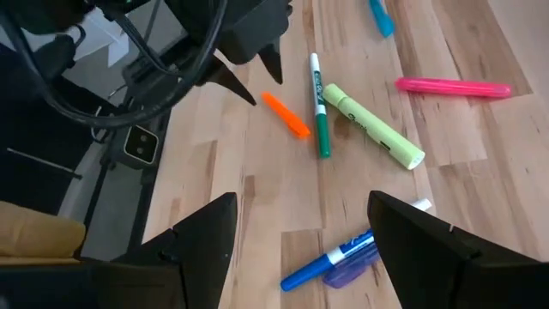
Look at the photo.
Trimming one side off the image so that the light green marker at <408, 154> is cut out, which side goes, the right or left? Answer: right
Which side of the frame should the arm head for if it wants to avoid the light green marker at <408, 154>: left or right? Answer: left
